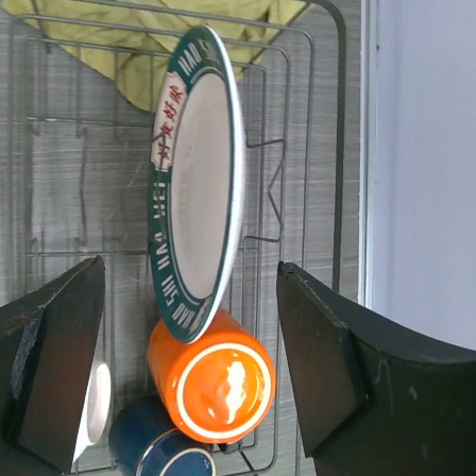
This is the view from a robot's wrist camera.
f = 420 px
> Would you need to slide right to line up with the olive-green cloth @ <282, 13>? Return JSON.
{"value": true}
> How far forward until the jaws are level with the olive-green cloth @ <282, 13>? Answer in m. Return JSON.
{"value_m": 0.289}
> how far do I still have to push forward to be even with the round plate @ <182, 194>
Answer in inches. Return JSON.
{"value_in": 5.4}
